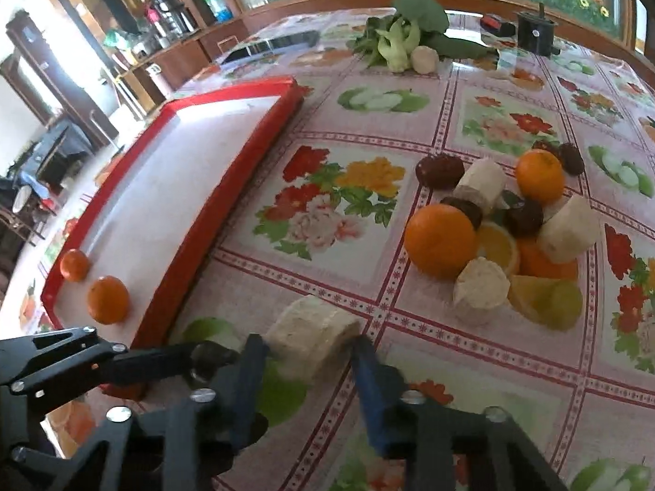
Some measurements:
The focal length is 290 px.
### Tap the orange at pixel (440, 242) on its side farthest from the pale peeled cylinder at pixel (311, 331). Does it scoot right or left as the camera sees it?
left

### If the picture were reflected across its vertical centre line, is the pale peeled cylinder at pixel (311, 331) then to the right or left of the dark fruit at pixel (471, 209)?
right

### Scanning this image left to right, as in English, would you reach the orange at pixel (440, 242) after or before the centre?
after

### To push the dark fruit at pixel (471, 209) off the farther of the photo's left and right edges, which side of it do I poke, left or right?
right

